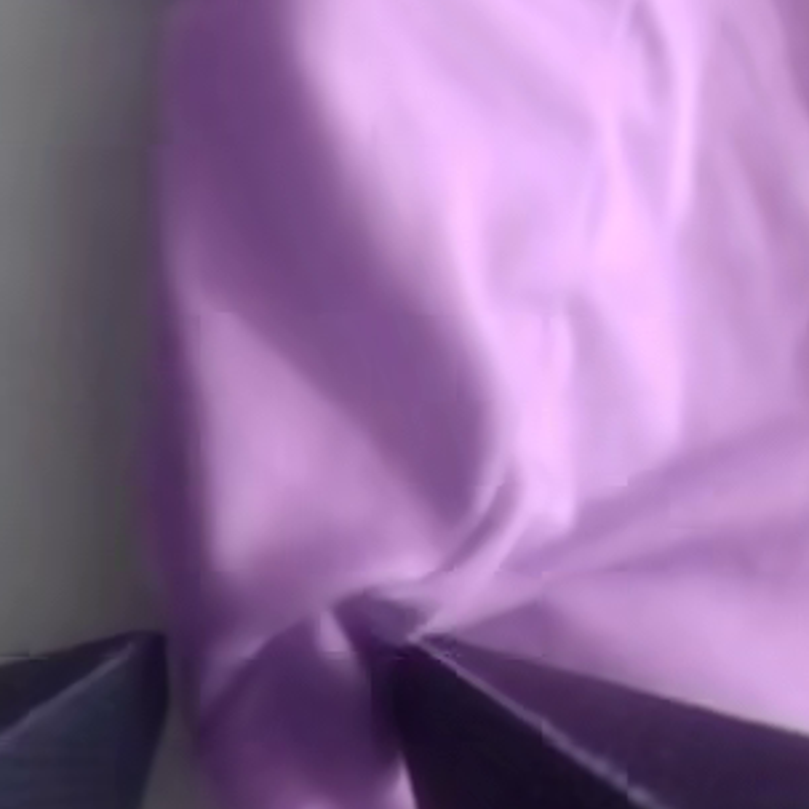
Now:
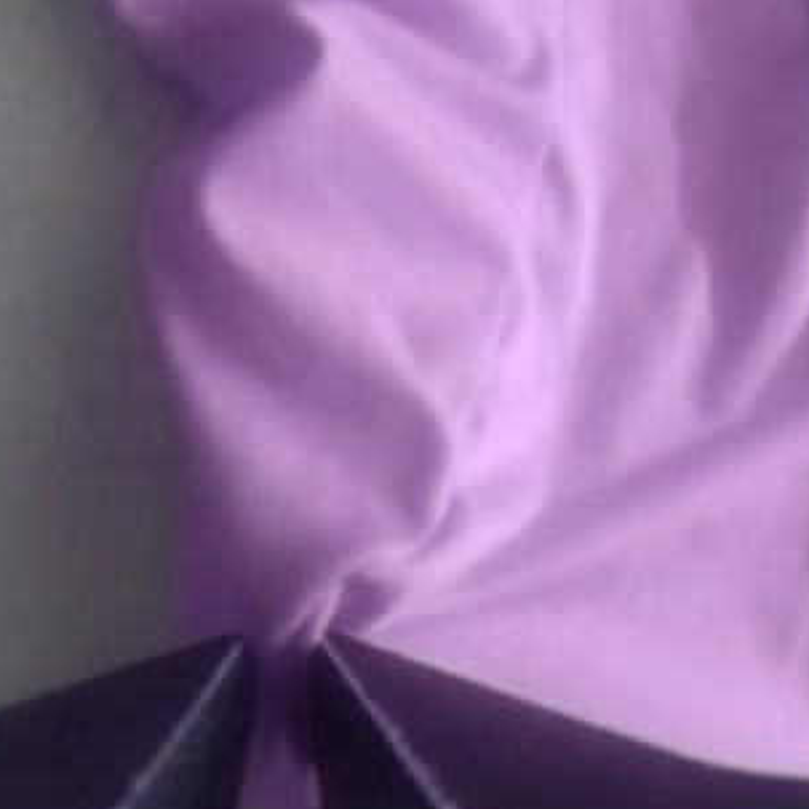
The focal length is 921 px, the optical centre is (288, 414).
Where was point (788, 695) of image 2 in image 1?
out of view
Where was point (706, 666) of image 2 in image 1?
out of view
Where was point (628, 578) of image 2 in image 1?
[736, 514]
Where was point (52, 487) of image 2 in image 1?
[36, 396]
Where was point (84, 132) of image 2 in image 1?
out of view
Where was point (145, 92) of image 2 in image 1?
out of view
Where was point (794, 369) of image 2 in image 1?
out of view
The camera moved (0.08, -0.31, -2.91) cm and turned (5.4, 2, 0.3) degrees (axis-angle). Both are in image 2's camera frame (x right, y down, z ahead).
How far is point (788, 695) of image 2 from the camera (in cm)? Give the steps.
Match in image 1: out of view, so can't triangulate
Estimated depth ≈ 14.5 cm
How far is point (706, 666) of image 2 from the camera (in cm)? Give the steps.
Match in image 1: out of view, so can't triangulate
Estimated depth ≈ 14.4 cm
